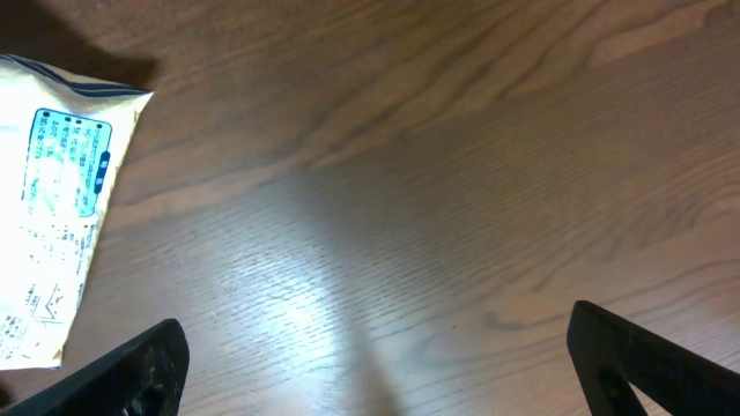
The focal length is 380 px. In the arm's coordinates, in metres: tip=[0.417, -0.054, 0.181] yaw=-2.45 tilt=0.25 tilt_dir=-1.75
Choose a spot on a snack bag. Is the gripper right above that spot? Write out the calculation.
Snack bag: pixel (51, 218)
Where the gripper would land: (318, 186)
Offset right in the image: about -0.154 m
Offset up in the image: about -0.006 m
Image right, in the arm's axes = (cos(yaw), sin(yaw)) = (cos(-2.45), sin(-2.45)) = (-0.770, -0.638)
Image up, in the arm's axes = (-sin(yaw), cos(yaw)) = (0.638, -0.770)
Move = offset right * image right + offset up * image up = -0.154 * (-0.770, -0.638) + (-0.006) * (0.638, -0.770) = (0.115, 0.103) m
Target = tip + move = (0.417, -0.054) + (0.115, 0.103) = (0.532, 0.049) m
Distance to move = sqrt(0.115^2 + 0.103^2) = 0.154 m
Lined up (within 0.02 m)? 0.154 >= 0.02, so no
